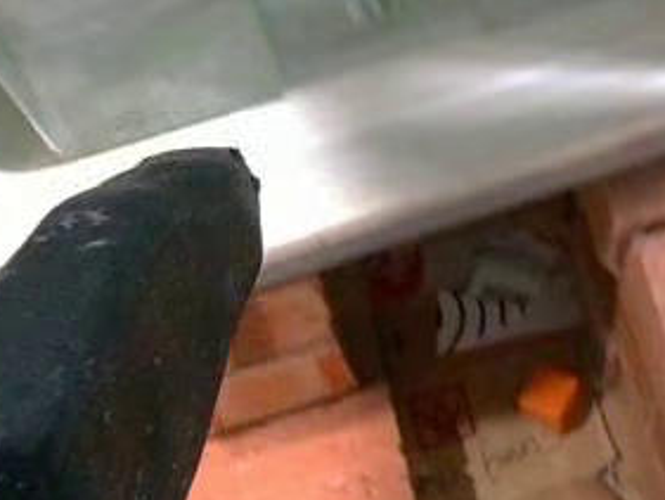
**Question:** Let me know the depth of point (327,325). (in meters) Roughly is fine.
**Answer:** 0.54 m.

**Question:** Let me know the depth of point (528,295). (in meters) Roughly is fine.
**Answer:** 0.69 m.

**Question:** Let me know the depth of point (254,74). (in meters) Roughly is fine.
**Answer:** 0.48 m.

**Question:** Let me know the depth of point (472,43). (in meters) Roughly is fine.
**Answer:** 0.49 m.

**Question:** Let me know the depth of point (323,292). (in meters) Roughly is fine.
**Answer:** 0.52 m.

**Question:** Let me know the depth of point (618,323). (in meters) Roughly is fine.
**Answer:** 0.55 m.

